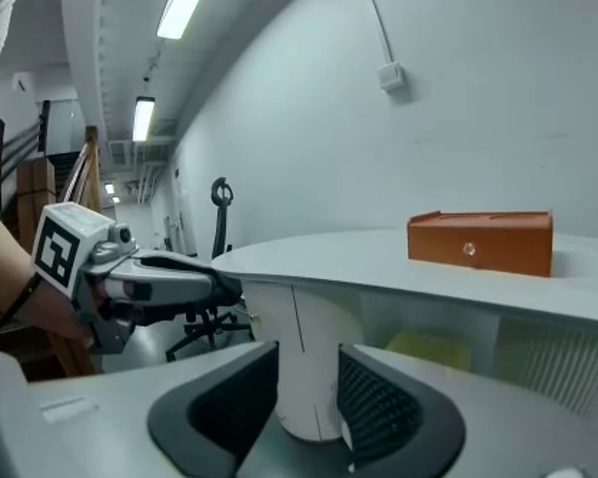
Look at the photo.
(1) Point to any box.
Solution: (478,241)
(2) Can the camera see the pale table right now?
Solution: Yes
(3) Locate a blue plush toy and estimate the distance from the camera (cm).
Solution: There isn't a blue plush toy in this view.
